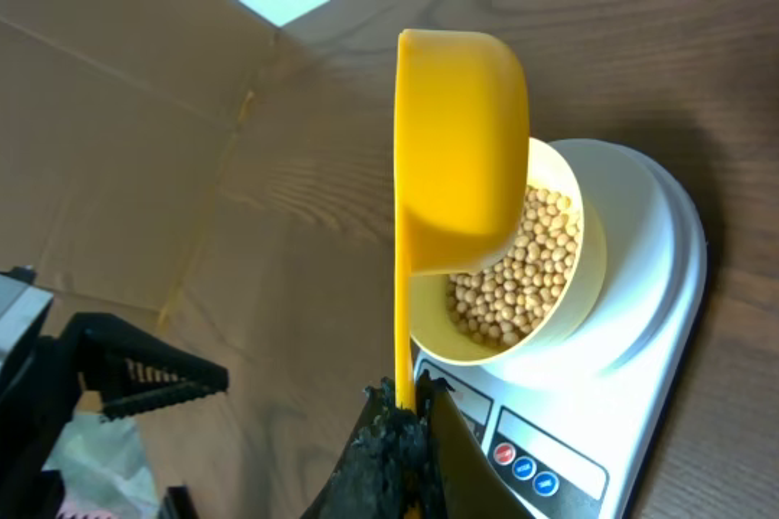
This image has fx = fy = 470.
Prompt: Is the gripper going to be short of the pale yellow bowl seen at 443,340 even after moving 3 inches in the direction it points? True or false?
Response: True.

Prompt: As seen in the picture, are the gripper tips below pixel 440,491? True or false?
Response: False.

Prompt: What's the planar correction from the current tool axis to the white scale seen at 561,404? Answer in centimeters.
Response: Right by 8.4 centimeters; down by 9.6 centimeters.

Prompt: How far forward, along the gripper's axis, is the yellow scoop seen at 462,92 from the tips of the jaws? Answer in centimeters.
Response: 3.6 centimeters.

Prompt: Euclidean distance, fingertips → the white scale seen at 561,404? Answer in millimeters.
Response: 172 millimeters.

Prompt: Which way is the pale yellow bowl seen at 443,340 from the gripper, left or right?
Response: Right.

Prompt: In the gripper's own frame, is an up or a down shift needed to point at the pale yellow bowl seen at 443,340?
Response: Down.

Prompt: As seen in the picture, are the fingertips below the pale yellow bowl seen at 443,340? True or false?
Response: True.

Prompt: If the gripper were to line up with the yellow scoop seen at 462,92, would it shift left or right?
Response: Right.

